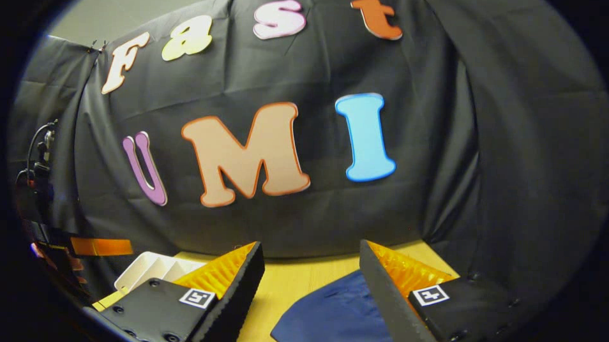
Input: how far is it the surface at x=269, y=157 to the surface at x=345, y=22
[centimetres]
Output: 63.1 centimetres
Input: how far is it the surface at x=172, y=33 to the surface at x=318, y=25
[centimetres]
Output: 62.7 centimetres
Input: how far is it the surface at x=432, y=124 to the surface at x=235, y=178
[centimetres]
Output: 68.8 centimetres
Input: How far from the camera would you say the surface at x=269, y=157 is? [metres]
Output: 0.615 metres
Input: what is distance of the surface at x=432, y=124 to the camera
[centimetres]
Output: 58.8 centimetres
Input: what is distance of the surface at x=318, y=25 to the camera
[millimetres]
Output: 559 millimetres
